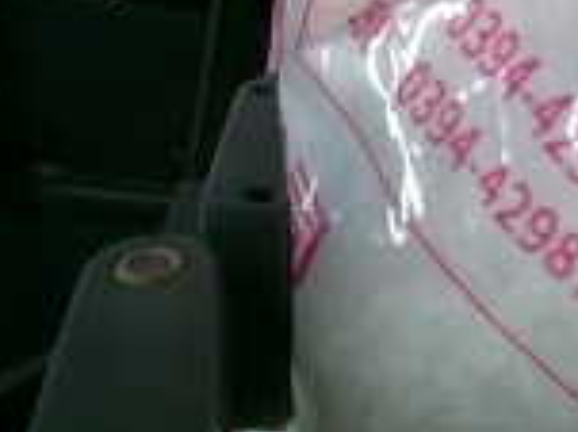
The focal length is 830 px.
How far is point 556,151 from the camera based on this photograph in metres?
0.066

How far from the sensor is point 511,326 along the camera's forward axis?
69 mm

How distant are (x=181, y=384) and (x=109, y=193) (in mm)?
1861

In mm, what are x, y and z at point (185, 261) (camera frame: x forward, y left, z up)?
(81, 10, -4)

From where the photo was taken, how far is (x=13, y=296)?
173.9 cm

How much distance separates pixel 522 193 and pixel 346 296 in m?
0.021

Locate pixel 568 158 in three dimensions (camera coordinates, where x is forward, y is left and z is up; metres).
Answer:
(0.066, -0.023, 0.005)

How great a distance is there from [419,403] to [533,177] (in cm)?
2.3

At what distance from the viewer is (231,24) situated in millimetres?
1158

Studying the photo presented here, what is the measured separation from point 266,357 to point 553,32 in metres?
0.043

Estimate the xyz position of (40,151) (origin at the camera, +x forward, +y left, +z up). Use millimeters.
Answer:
(2026, 584, 159)

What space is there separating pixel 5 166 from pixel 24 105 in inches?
6.00

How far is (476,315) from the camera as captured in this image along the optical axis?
72 mm

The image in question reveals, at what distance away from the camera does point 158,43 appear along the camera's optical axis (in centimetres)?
189.9

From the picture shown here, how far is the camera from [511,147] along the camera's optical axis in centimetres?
7.0

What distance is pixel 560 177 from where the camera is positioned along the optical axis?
0.066 meters

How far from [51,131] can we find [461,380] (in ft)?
6.683

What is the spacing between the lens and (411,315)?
76 mm
